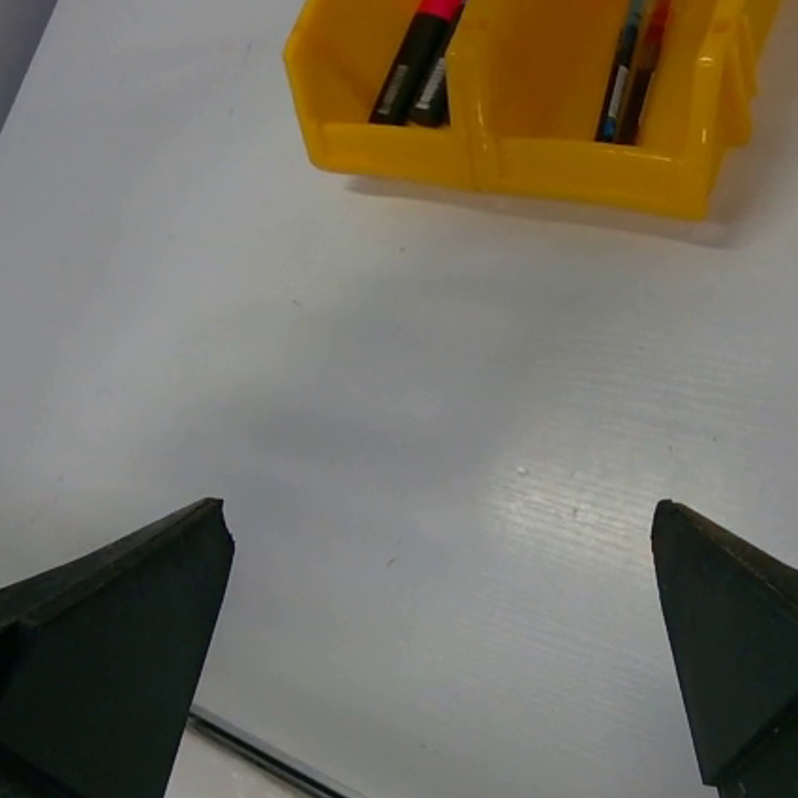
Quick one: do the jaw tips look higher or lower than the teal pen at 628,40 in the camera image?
lower
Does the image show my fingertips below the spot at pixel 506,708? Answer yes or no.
no
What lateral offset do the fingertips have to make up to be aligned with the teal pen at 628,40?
8.9cm right
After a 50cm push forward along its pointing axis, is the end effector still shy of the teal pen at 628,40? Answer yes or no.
no
